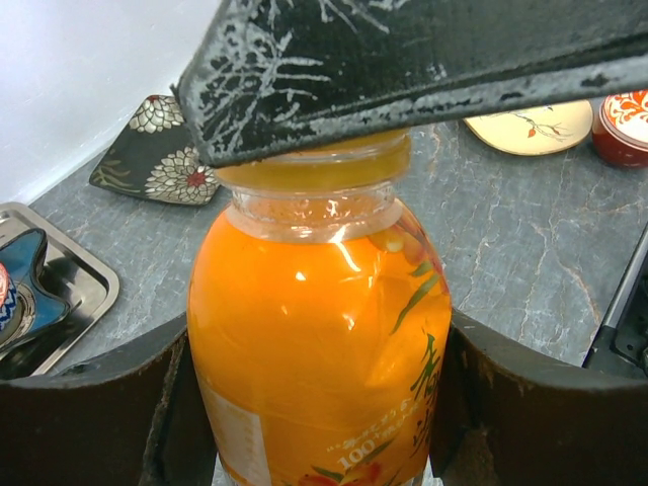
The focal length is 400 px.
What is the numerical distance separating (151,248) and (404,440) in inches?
19.99

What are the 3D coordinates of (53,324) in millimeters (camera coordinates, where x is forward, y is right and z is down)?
(431, -304, 88)

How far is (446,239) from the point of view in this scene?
0.509 m

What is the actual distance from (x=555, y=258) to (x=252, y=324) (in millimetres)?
509

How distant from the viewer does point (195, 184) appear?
0.558m

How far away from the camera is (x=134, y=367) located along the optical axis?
0.228ft

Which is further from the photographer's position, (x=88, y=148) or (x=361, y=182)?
(x=88, y=148)

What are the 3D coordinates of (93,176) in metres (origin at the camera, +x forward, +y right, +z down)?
(0.553, -0.332, -0.095)

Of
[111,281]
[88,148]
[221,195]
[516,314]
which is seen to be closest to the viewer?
[516,314]

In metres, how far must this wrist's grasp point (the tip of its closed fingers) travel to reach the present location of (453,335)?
0.060

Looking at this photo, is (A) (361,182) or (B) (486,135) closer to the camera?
(A) (361,182)

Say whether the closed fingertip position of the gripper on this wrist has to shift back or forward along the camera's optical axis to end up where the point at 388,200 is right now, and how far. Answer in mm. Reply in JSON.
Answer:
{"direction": "back", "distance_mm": 67}

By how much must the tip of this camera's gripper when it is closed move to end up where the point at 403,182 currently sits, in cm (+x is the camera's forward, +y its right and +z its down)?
(40.8, 10.5, -10.5)

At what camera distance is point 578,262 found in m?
0.484

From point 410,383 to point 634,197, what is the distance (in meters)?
0.609

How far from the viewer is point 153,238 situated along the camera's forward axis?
0.527 meters

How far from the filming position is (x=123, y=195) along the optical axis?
1.858 ft

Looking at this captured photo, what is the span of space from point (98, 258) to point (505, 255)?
1.710ft

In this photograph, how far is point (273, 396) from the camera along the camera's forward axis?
7.3 centimetres

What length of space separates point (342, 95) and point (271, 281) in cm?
3.4

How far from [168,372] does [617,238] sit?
1.906 ft

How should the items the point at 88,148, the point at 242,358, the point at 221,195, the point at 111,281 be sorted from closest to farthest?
the point at 242,358 < the point at 111,281 < the point at 221,195 < the point at 88,148

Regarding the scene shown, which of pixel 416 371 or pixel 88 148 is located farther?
pixel 88 148

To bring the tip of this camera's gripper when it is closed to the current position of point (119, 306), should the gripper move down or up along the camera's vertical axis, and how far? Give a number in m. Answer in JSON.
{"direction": "down", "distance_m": 0.057}

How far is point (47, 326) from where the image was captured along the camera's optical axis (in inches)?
16.90

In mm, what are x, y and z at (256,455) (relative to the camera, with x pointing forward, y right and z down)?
(86, -16, 46)

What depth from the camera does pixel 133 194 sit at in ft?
1.757
